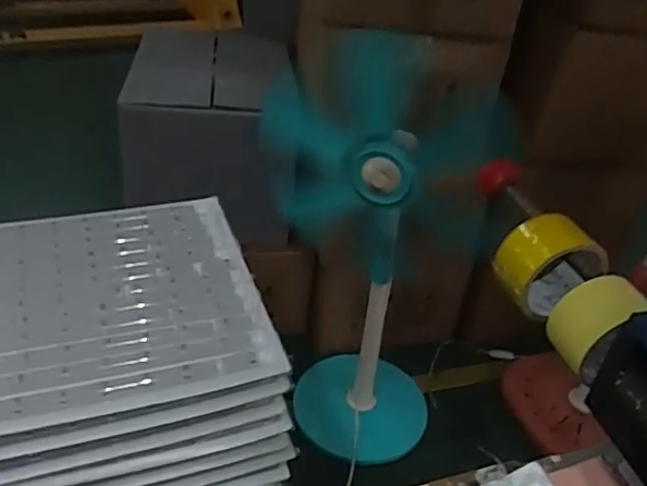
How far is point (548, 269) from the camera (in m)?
0.54
